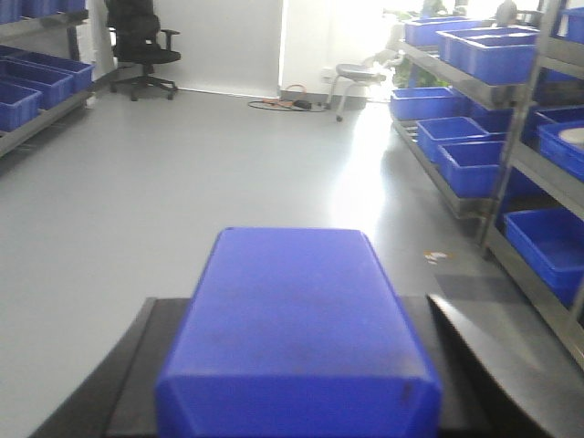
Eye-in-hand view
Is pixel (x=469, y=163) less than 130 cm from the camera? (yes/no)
no

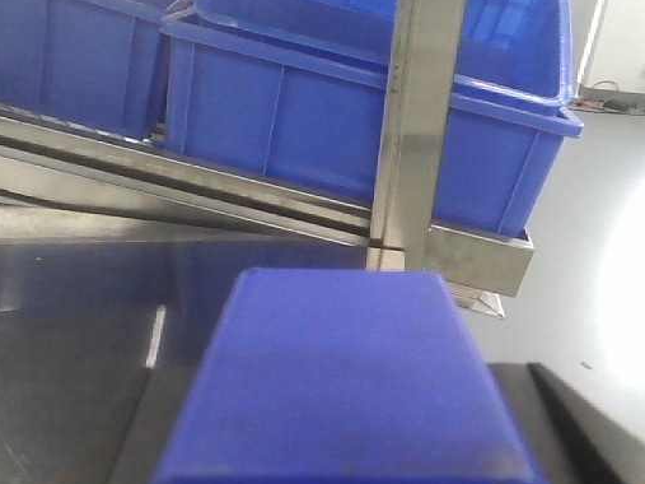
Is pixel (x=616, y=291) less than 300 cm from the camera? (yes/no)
yes

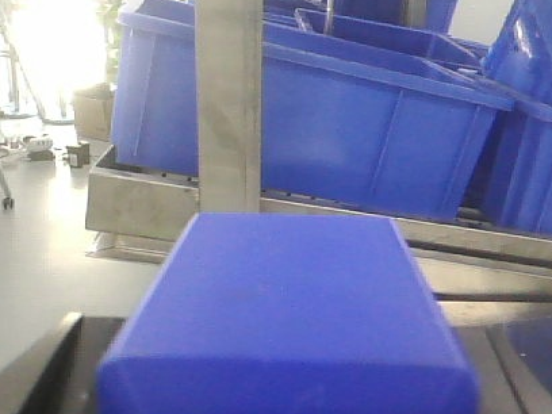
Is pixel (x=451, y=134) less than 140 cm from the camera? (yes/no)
yes

